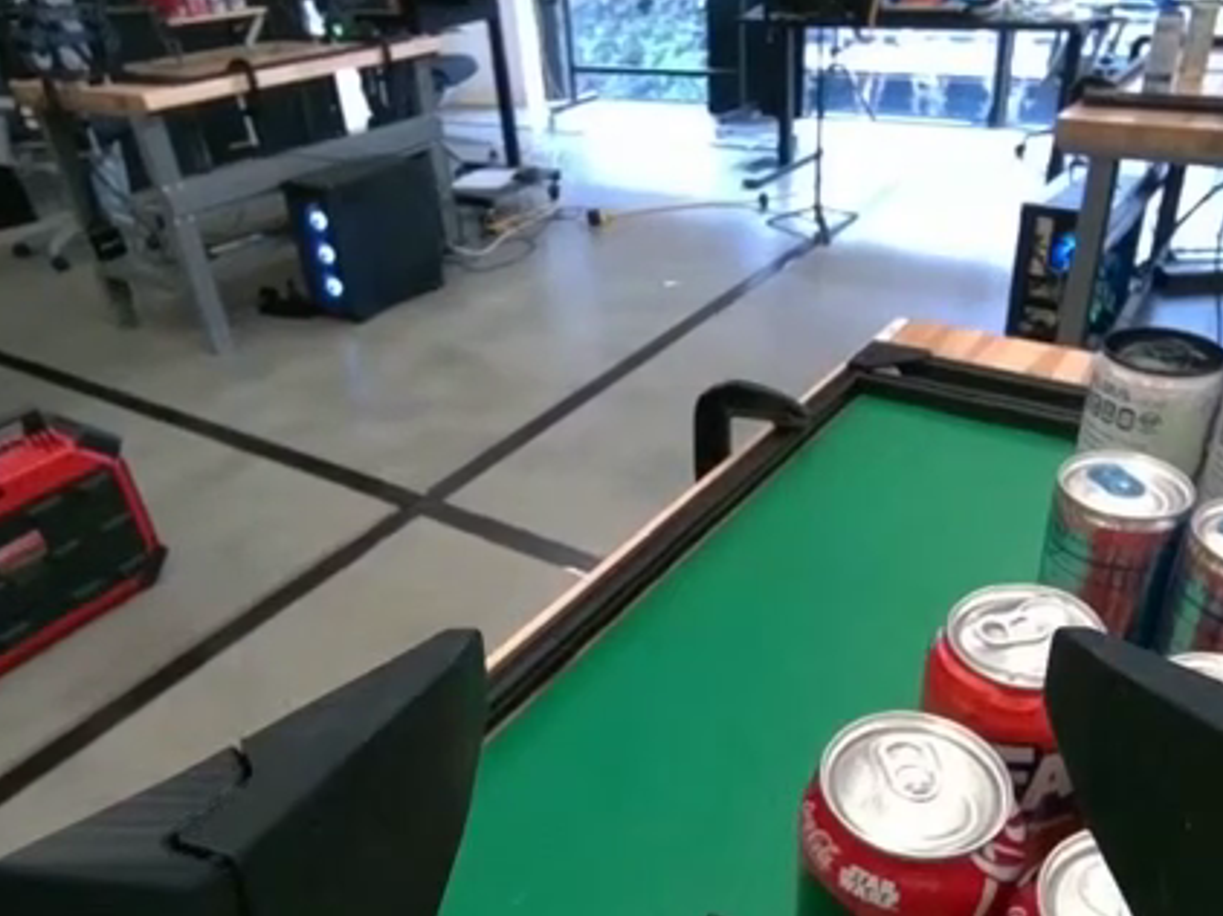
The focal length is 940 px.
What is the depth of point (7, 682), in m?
1.96
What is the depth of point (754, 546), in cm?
68.1
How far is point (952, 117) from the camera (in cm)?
478.0
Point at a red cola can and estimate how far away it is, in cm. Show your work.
Location: (911, 830)
Opposite edges: (799, 827), (1006, 894)
Span in the image = √((1006 − 799)² + (894 − 827)²) = 218 px
True span ≈ 5.9 cm
Distance = focal length × true span / span in the image = 940 × 5.9 / 218 = 25.4 cm
